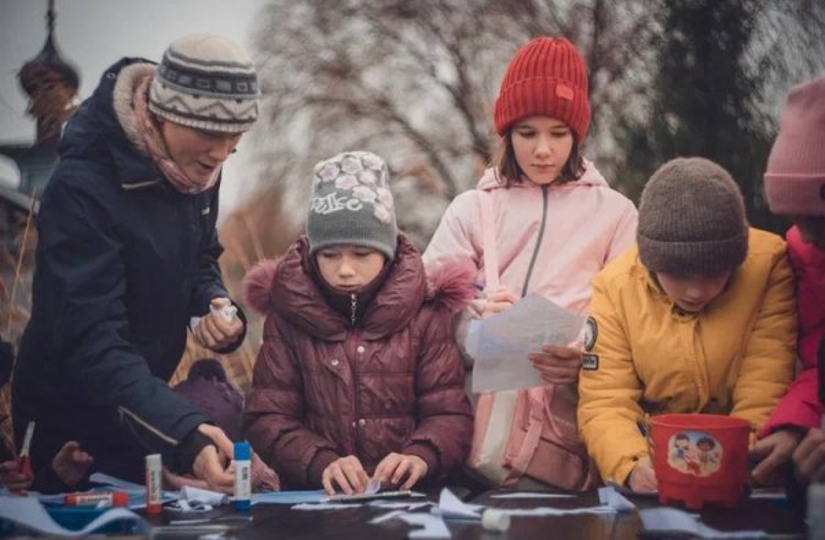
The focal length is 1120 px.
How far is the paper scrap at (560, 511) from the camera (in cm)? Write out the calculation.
Opposite edges: (506, 513), (616, 510)
Actual size across the line of sight ≈ 24.2 cm
Apparent size = √((616 - 506)² + (513 - 510)²) = 110 px
Distance = focal length × actual size / apparent size = 1120 × 24.2 / 110 = 246.4 cm
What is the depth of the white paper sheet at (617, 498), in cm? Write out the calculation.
Opposite edges: (599, 487), (630, 511)
Actual size across the line of sight ≈ 8.5 cm
Apparent size = √((630 - 599)² + (511 - 487)²) = 39 px
Distance = focal length × actual size / apparent size = 1120 × 8.5 / 39 = 244.1 cm
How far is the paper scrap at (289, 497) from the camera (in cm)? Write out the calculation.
Opposite edges: (251, 498), (327, 496)
Actual size across the line of sight ≈ 19.0 cm
Apparent size = √((327 - 251)² + (498 - 496)²) = 76 px
Distance = focal length × actual size / apparent size = 1120 × 19.0 / 76 = 280.0 cm
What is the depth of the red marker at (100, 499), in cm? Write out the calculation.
Opposite edges: (64, 500), (128, 498)
Actual size across the line of sight ≈ 15.3 cm
Apparent size = √((128 - 64)² + (500 - 498)²) = 64 px
Distance = focal length × actual size / apparent size = 1120 × 15.3 / 64 = 267.8 cm
